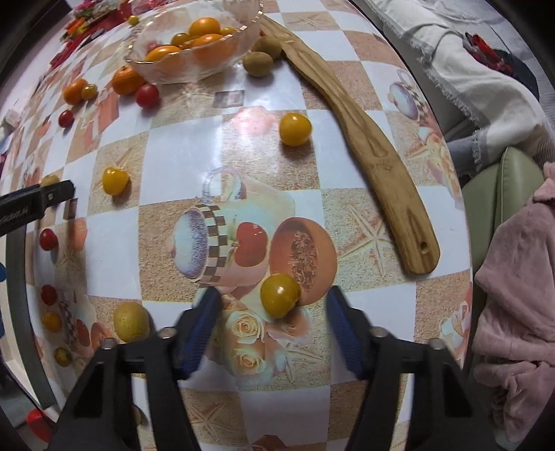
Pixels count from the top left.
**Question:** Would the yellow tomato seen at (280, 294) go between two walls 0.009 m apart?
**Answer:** nope

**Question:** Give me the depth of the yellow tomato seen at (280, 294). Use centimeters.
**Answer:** 10.6 cm

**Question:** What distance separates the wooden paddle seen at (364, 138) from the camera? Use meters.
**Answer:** 0.123 m

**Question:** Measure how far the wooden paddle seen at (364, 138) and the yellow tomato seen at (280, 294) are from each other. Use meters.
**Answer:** 0.113 m

